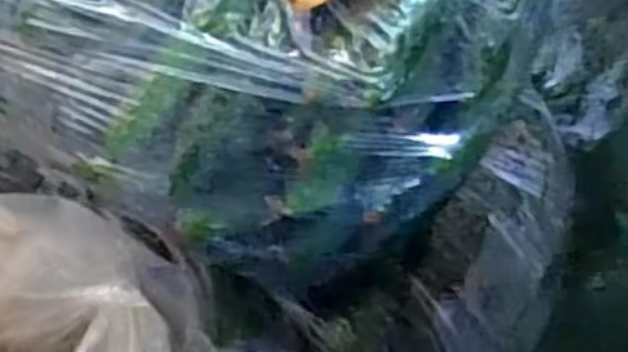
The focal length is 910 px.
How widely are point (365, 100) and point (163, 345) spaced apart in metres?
0.189

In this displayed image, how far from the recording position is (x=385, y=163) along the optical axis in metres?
0.583

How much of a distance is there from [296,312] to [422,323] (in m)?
0.099

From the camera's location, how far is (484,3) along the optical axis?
571 millimetres

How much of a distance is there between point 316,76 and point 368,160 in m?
0.072

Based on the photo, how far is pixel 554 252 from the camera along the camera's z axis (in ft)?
2.603

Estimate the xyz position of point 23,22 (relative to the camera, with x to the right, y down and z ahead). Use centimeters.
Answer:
(-18.4, -9.8, 58.1)

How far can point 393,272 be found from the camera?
68.2cm

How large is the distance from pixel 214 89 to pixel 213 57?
0.021 meters

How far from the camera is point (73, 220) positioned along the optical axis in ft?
1.958

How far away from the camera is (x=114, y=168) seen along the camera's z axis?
59.6cm

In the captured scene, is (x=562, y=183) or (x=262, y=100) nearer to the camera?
(x=262, y=100)

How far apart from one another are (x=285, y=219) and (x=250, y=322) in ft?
0.405

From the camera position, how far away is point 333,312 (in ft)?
2.240

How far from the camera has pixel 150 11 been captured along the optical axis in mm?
570

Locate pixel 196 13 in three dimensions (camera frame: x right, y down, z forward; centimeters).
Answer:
(-7.4, -10.3, 57.3)

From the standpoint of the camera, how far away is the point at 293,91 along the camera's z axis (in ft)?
1.790

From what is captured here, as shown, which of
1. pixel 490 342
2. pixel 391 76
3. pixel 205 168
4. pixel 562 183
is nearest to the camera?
pixel 391 76

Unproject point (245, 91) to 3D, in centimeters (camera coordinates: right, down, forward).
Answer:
(-4.1, -5.1, 55.1)

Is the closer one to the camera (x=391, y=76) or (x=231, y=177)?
(x=391, y=76)

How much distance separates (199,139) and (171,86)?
1.46 inches

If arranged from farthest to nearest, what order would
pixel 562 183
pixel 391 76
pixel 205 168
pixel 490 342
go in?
pixel 562 183 → pixel 490 342 → pixel 205 168 → pixel 391 76
